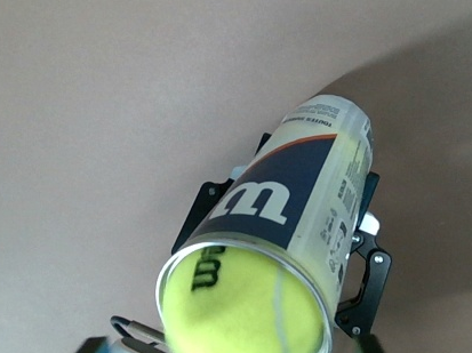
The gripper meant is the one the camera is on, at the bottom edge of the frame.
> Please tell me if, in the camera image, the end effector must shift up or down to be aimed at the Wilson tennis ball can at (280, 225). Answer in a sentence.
Head up to aim at the Wilson tennis ball can at (280, 225).
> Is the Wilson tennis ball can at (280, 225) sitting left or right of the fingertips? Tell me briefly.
Hmm, right.
